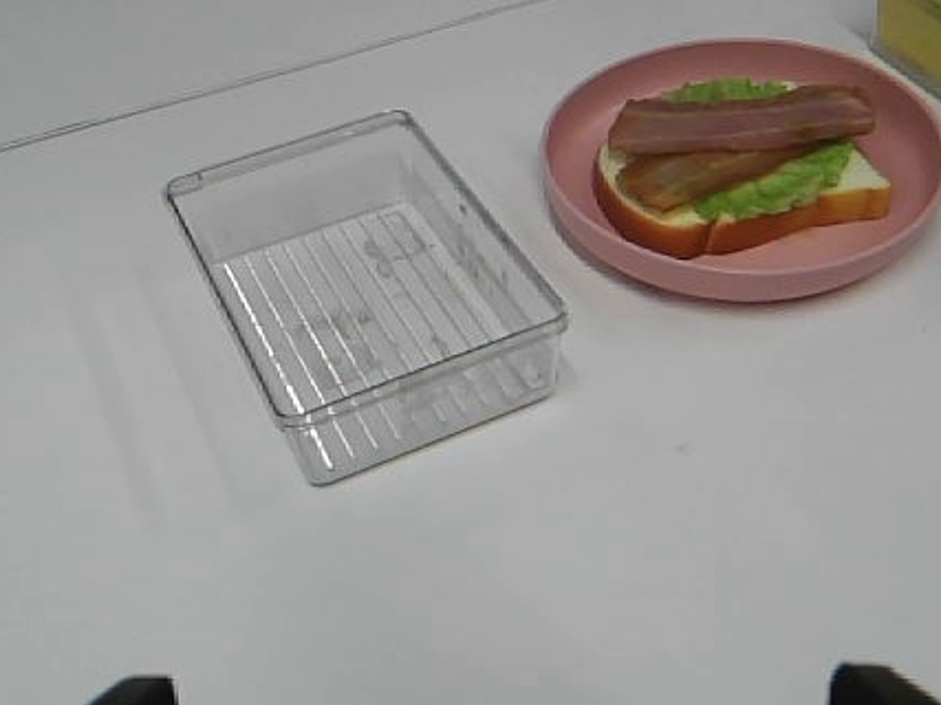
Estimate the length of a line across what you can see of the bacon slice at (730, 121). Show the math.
True span ≈ 13.6 cm
Edge pixels: (608, 132), (872, 110)
Span in the image = √((872 - 608)² + (132 - 110)²) = 265 px
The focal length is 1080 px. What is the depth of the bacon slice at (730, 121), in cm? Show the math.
Distance = focal length × true span / span in the image = 1080 × 13.6 / 265 = 55.4 cm
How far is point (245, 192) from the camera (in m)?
0.56
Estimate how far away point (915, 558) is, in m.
0.43
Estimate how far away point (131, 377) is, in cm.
52.3
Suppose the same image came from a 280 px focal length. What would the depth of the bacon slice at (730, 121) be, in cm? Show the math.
Distance = focal length × true span / span in the image = 280 × 13.6 / 265 = 14.4 cm
